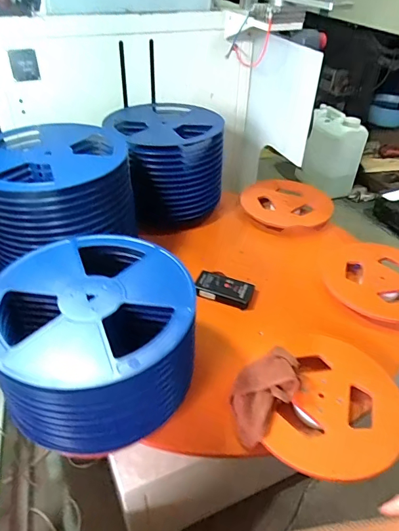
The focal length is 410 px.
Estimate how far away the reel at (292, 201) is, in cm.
122.4
